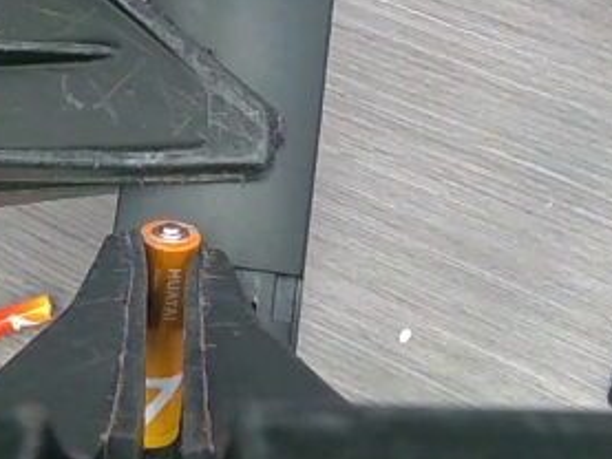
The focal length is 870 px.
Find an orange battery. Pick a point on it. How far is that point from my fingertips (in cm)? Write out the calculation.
Where the fingertips would meet: pixel (168, 267), depth ≈ 14.9 cm
Orange battery: pixel (173, 241), depth ≈ 14.4 cm
Forward = object depth - fingertip depth = 14.4 - 14.9 = -0.5 cm
Right of the fingertips ≈ 0.1 cm
Down from the fingertips ≈ -0.5 cm
Total distance = √(forward² + right² + down²) = √((-0.5)² + 0.1² + (-0.5)²) = 0.7 cm
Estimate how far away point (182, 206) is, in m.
0.167
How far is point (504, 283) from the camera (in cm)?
34.4
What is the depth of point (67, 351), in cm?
9.5
